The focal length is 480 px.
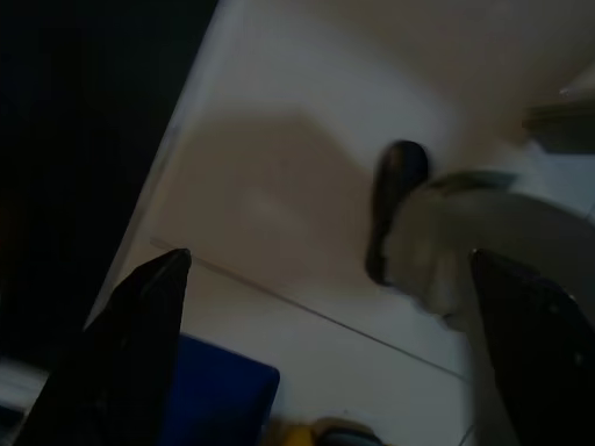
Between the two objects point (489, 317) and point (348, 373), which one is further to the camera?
point (348, 373)

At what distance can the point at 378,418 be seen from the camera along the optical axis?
70.6 cm

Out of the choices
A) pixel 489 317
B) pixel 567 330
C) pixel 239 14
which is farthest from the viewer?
pixel 239 14

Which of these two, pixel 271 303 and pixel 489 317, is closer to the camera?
pixel 489 317

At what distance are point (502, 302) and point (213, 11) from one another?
23.30 inches

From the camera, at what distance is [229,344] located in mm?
677

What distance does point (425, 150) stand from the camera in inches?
24.40

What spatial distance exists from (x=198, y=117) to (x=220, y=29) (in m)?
0.115

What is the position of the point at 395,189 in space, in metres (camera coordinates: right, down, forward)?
(0.126, -0.043, 0.604)

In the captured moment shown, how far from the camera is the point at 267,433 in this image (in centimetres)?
71.6

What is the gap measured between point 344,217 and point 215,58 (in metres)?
0.269

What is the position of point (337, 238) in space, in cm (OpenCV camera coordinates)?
(5.5, 2.1, 64.8)

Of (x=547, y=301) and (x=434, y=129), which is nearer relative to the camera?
(x=547, y=301)

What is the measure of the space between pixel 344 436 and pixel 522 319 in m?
0.651

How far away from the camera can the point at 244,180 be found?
0.634 metres

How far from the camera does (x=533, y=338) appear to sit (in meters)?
0.087

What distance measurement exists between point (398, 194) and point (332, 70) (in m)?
0.181

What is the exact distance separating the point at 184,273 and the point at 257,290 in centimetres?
55.5

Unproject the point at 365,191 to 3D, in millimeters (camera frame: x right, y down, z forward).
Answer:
(91, -43, 633)

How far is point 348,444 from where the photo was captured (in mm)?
669

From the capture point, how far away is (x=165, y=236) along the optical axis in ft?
2.130

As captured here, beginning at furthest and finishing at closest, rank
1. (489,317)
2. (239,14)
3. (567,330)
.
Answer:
(239,14)
(489,317)
(567,330)

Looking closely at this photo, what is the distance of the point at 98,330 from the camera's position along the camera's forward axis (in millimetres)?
80
